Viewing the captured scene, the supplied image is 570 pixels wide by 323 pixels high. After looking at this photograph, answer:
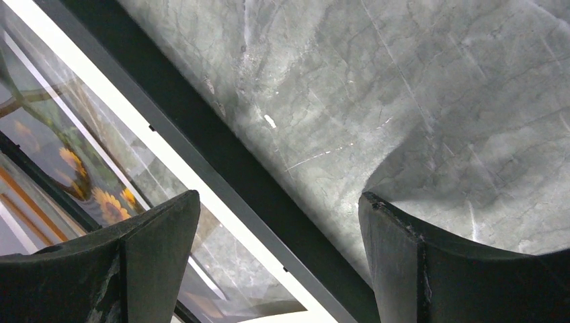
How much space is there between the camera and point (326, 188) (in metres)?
0.162

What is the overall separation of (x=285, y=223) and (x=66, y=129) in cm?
25.4

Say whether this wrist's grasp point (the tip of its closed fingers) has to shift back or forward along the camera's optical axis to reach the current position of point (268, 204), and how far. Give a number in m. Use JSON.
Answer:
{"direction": "forward", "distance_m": 0.021}

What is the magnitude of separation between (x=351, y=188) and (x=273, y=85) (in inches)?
2.61

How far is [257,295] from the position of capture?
0.294 metres

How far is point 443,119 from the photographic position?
111mm

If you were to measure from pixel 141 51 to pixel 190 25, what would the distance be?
0.110ft

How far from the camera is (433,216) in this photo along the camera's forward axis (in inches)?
5.42

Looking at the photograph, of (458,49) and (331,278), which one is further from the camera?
(331,278)

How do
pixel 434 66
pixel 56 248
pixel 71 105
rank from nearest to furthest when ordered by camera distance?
pixel 56 248
pixel 434 66
pixel 71 105

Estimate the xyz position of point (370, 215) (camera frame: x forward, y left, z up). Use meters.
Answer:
(0.126, -0.034, -0.024)

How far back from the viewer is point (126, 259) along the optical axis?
8.2 cm

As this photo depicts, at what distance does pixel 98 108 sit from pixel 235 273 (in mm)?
193

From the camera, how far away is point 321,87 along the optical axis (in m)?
0.128

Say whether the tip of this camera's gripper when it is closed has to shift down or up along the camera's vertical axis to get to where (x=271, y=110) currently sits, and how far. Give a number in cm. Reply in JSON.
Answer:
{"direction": "up", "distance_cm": 4.4}

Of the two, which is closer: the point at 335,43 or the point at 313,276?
the point at 335,43

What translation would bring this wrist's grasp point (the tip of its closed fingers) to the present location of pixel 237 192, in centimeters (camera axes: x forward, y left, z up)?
(1.2, 2.3, 0.1)

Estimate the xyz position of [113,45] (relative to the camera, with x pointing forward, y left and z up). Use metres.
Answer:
(0.148, 0.090, 0.059)

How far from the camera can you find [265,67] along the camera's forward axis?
0.136m

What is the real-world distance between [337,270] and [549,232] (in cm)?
10.8

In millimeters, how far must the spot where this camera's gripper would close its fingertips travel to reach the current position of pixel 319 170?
26

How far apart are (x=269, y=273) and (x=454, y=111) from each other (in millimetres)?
204

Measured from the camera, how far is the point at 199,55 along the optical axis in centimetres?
15.2

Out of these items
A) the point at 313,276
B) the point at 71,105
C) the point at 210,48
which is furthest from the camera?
the point at 71,105

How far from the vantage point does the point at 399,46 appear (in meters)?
0.104

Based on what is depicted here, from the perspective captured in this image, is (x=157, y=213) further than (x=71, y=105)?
No

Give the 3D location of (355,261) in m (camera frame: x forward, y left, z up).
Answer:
(0.185, -0.041, -0.064)
